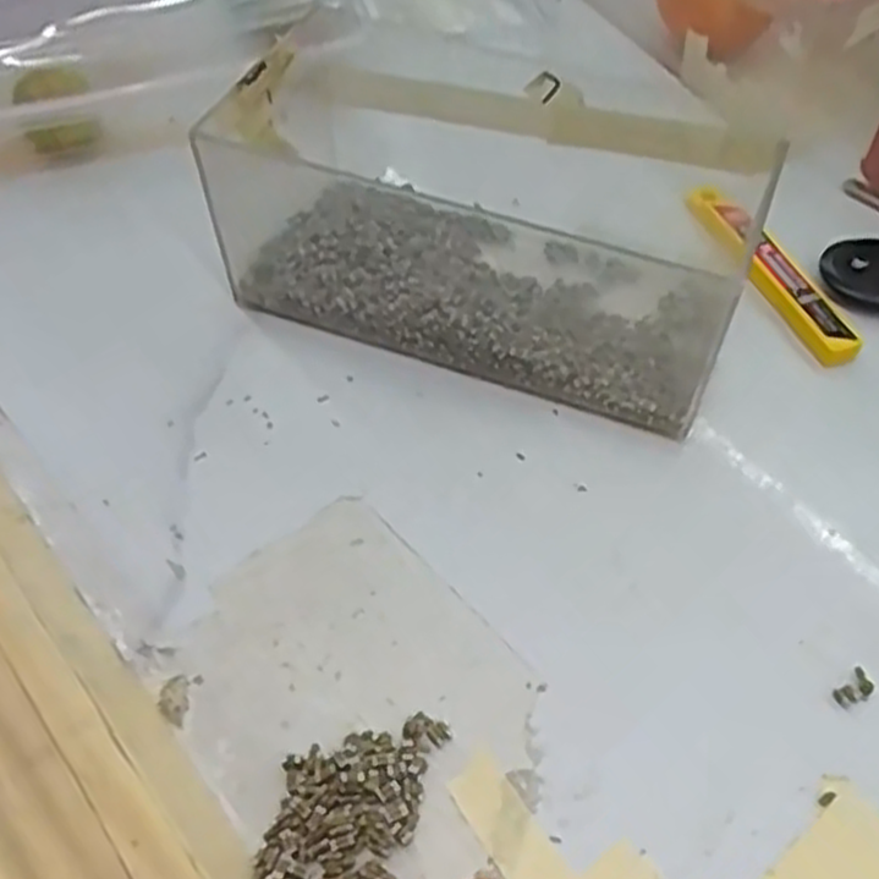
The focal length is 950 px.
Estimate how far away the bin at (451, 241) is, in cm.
34.5
